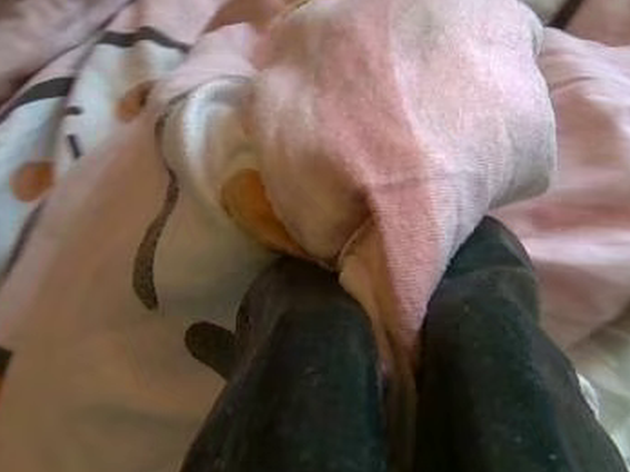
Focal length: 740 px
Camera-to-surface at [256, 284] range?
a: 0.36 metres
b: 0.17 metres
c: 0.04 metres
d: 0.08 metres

d: 0.08 metres

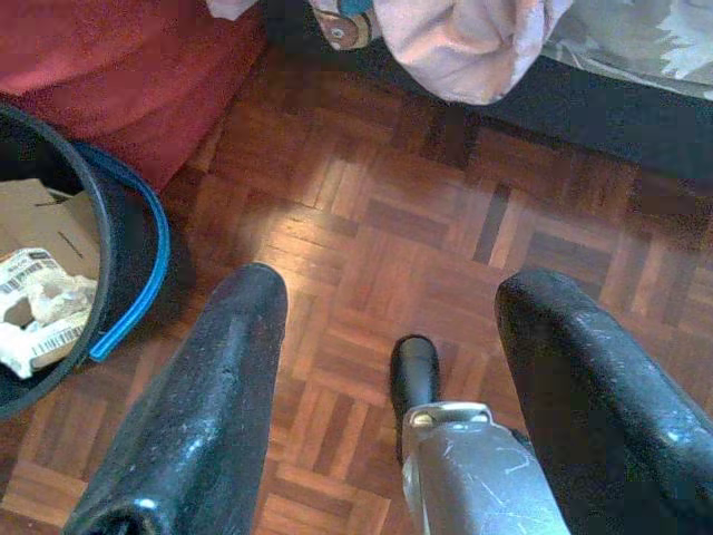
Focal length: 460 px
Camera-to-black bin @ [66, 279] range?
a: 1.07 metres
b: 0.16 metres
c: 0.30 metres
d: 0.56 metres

d: 0.56 metres

